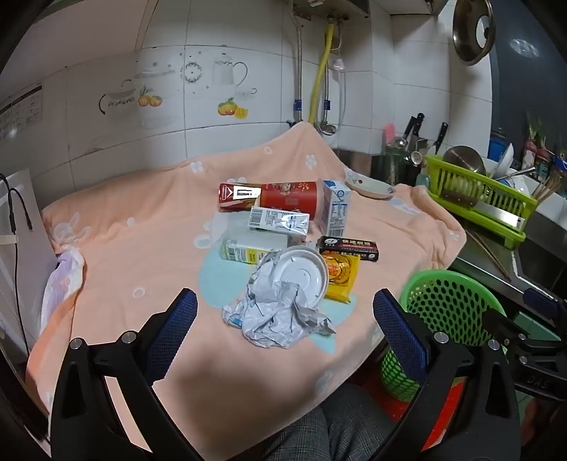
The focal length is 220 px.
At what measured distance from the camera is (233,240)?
37.3cm

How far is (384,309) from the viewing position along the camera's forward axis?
3.65 inches

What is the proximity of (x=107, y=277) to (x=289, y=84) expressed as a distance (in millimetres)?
756

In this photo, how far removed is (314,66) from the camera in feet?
2.110

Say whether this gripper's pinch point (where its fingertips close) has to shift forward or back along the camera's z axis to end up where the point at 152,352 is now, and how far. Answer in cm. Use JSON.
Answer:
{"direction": "back", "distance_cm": 7.1}

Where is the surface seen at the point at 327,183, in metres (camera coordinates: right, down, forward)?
(0.085, -0.091, 0.429)

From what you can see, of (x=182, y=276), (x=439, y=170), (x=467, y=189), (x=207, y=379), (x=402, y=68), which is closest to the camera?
(x=207, y=379)

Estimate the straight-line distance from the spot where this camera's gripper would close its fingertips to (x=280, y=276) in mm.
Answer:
184

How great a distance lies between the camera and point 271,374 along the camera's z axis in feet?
0.653

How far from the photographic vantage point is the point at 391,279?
33.3 cm

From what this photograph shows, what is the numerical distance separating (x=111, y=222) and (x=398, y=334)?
1.915ft

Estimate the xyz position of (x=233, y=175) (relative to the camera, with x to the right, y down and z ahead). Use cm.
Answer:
(-14.9, -15.3, 60.1)

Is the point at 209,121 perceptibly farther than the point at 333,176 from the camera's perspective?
No

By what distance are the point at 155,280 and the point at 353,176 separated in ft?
2.383

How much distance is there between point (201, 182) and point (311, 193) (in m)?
0.311

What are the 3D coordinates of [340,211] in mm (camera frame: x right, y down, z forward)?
(109, -34, 422)

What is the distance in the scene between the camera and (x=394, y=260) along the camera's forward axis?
0.377m

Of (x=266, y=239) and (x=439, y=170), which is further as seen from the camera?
(x=439, y=170)

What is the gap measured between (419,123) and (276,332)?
3.256 feet

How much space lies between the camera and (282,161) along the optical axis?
661mm

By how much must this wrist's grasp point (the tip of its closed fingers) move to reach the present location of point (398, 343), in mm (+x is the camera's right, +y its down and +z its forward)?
(49, 14, -55)

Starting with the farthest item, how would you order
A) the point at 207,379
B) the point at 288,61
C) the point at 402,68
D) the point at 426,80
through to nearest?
1. the point at 402,68
2. the point at 426,80
3. the point at 288,61
4. the point at 207,379

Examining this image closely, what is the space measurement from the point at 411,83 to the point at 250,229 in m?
0.967

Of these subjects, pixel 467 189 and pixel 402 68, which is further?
pixel 402 68

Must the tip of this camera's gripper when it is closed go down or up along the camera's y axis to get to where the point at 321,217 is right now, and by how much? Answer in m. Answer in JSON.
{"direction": "up", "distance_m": 0.059}

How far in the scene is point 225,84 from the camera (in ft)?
1.653

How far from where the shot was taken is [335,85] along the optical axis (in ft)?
2.439
